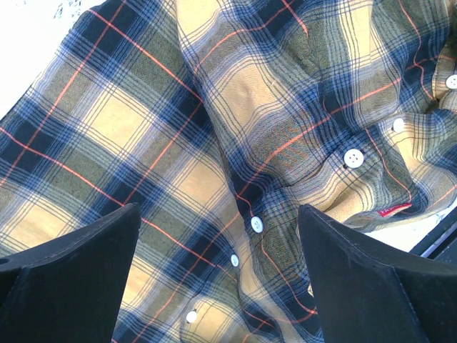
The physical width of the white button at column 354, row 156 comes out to 0.013 m.
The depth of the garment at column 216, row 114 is 0.220 m.
